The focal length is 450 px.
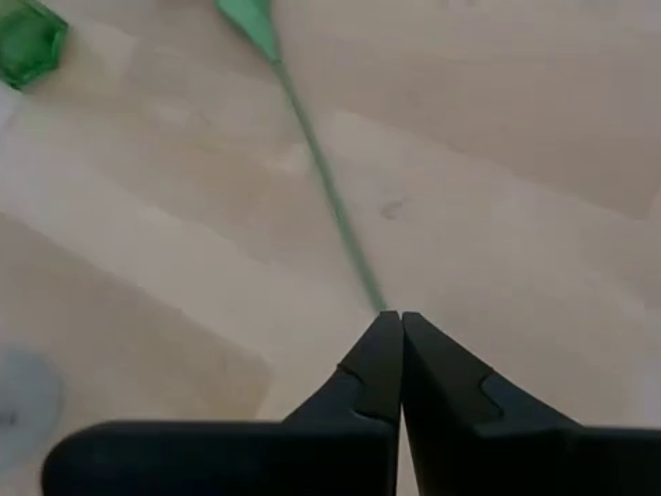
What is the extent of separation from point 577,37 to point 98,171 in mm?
288

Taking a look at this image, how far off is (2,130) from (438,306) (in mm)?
311

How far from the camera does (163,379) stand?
0.24 meters

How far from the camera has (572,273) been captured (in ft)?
0.66

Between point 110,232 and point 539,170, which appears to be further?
point 110,232

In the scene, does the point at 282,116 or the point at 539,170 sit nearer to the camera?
the point at 539,170

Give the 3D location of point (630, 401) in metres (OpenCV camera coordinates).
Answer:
(0.131, 0.067, 0.185)

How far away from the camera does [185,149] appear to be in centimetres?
27.2

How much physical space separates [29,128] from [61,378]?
6.61 inches

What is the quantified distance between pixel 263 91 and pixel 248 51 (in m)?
0.03

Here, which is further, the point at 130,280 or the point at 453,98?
the point at 130,280

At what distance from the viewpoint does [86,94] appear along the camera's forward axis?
302 mm

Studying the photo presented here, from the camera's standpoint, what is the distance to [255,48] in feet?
0.91

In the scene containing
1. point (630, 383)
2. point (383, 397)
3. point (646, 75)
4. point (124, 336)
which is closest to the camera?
point (383, 397)

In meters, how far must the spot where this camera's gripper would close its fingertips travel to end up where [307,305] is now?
0.13

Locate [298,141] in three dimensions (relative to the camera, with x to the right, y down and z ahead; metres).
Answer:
(-0.018, -0.060, 0.254)

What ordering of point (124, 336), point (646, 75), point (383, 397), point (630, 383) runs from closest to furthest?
point (383, 397), point (630, 383), point (646, 75), point (124, 336)

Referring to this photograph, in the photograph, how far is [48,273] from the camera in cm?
27.7

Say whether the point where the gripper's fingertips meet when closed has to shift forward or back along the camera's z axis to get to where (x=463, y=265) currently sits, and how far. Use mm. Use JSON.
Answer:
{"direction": "forward", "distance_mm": 108}

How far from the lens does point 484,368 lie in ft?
0.24

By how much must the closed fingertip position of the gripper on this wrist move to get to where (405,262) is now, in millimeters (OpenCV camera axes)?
(20, -12, 115)

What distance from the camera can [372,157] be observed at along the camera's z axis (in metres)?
0.24

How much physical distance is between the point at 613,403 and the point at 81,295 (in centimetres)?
28.4

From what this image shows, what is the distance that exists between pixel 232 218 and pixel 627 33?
0.761 feet

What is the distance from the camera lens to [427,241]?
0.22m

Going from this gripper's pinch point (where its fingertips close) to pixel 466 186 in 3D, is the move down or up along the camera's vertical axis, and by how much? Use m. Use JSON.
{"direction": "up", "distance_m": 0.050}

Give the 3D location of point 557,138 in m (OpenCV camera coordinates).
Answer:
(0.115, -0.055, 0.217)
